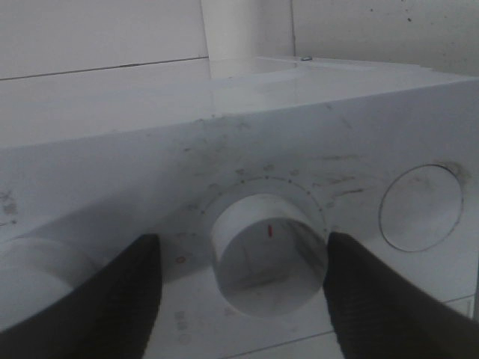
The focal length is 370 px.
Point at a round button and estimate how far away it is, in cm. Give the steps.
Pixel: (421, 206)
Endpoints: (381, 228), (460, 188)
Size in the image = √((460 − 381)² + (228 − 188)²) = 89 px
True size ≈ 3.4 cm
Depth = focal length × true size ÷ size in the image = 370 × 3.4 ÷ 89 = 14.1 cm
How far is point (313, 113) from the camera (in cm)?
12.3
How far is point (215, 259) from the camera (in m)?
0.116
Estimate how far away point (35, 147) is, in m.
0.108
